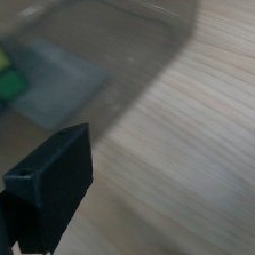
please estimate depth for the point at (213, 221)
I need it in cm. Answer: The depth is 10 centimeters.
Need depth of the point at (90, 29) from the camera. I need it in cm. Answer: Its depth is about 19 centimeters.
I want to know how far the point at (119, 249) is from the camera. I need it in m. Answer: Somewhere near 0.11 meters.
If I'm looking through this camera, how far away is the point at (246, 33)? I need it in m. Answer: Close to 0.16 meters.
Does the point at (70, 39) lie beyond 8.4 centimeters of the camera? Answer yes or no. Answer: yes
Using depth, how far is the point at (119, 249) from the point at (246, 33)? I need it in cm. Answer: I'd say 16 centimeters.
